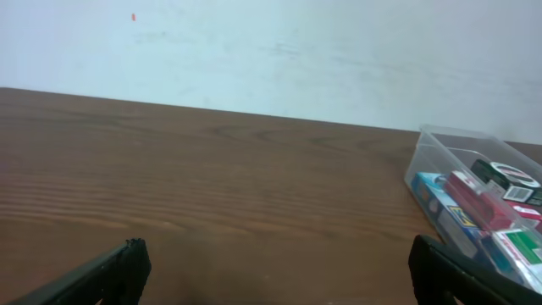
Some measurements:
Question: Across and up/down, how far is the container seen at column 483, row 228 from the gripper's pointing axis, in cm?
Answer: right by 24.2 cm and down by 14.3 cm

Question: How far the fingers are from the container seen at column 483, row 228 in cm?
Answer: 33.0 cm

